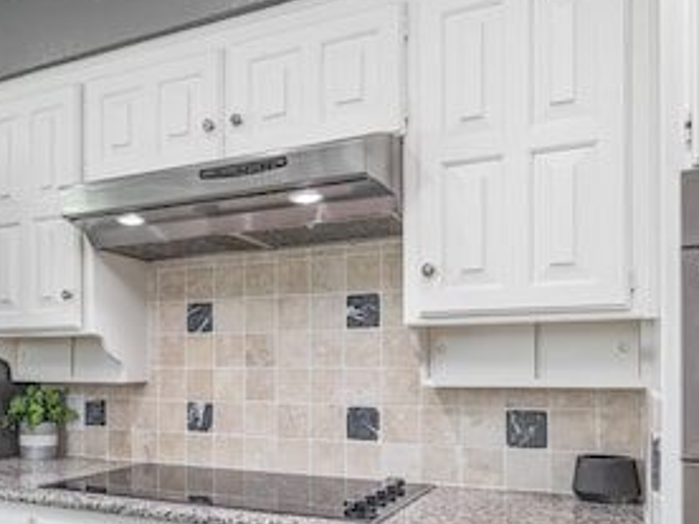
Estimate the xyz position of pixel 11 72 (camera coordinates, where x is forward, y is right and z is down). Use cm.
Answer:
(252, -111, -63)

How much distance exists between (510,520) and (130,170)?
1410mm

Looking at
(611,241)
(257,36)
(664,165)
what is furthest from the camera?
(257,36)

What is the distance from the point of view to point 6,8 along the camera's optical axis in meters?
2.55

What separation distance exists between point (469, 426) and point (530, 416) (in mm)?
157

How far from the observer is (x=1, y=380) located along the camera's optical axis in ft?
8.52

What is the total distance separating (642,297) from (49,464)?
1.81 meters

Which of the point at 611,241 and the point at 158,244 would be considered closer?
the point at 611,241

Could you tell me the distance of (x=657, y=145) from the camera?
1878 mm

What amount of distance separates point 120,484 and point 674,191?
59.0 inches

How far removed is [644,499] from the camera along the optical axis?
1983 mm

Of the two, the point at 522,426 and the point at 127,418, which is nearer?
the point at 522,426

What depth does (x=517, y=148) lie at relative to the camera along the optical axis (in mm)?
1962

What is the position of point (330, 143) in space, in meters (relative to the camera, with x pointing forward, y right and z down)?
(1.99, -0.06, -0.28)

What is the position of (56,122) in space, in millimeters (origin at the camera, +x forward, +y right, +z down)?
(2442, -930, -446)

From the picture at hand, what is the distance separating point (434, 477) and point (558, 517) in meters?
0.47

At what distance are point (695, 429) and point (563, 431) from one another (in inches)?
31.8

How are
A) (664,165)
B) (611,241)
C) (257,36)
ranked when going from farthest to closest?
(257,36) → (611,241) → (664,165)

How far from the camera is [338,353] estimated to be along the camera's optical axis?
2.38 m

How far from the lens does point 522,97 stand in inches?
77.7

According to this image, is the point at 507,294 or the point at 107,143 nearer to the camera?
the point at 507,294

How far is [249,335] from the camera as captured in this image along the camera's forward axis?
2495 mm

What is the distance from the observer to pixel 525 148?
196 cm
